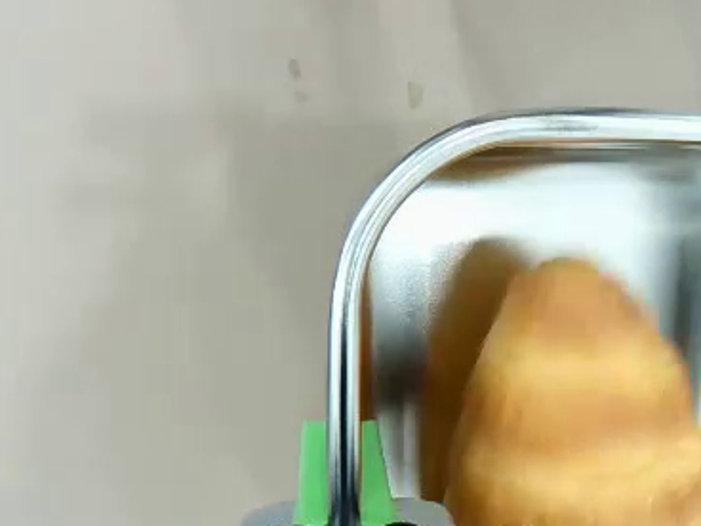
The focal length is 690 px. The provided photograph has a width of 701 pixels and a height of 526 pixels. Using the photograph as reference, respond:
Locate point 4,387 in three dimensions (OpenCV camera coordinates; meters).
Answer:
(-0.187, 0.066, 0.338)

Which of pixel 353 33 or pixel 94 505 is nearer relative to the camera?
pixel 353 33

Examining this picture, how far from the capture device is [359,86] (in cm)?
32.3

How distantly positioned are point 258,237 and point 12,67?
0.156 m

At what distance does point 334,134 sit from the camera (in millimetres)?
326

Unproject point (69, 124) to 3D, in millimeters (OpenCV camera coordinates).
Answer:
(-140, -69, 321)

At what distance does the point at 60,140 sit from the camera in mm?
322

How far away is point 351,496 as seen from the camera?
0.124 m

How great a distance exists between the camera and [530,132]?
12.8 centimetres

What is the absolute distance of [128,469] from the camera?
1.137 feet

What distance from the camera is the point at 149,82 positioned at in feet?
1.050

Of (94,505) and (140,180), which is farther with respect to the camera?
(94,505)

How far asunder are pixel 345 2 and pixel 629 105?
151 millimetres

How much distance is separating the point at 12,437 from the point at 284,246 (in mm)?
186

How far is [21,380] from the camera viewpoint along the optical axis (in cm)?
33.8

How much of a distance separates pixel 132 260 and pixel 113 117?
7.1 centimetres
